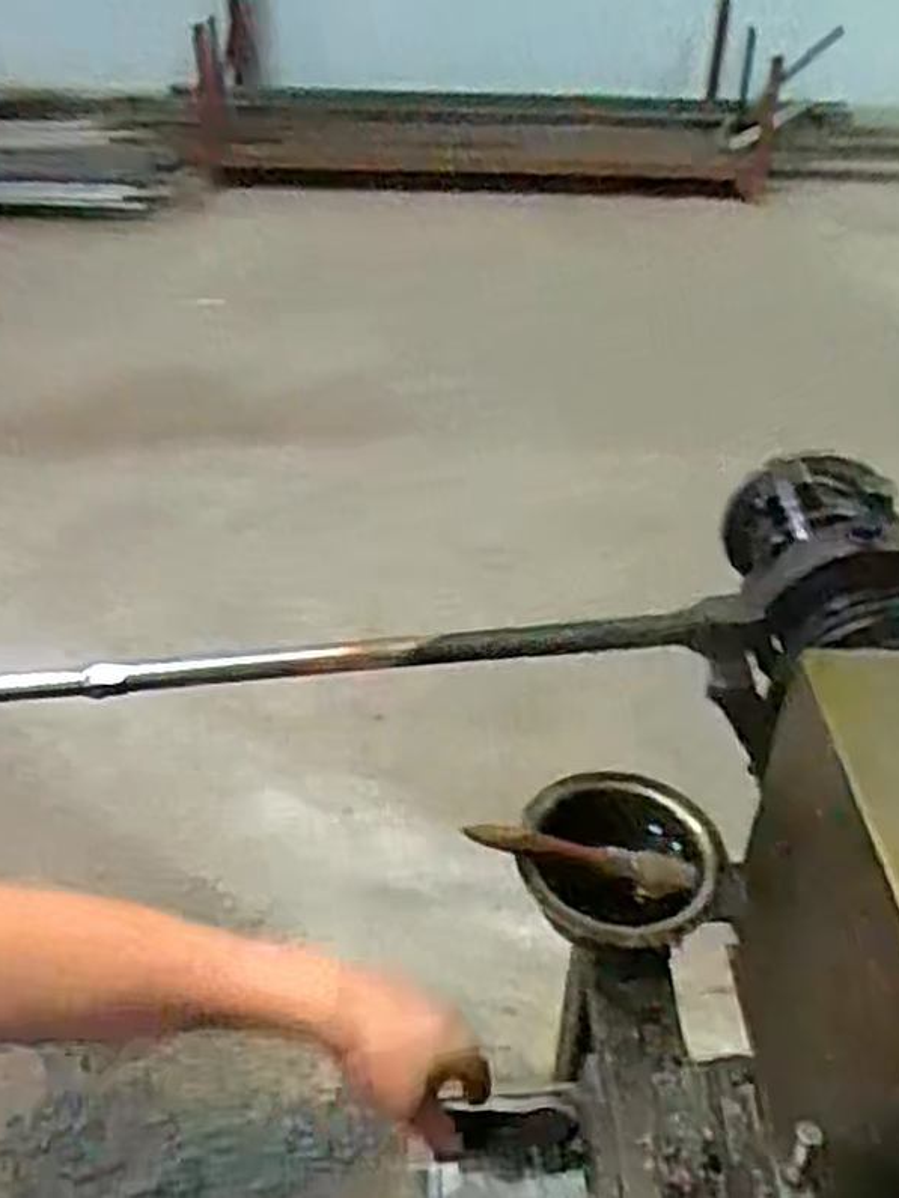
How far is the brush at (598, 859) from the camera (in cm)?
71.6
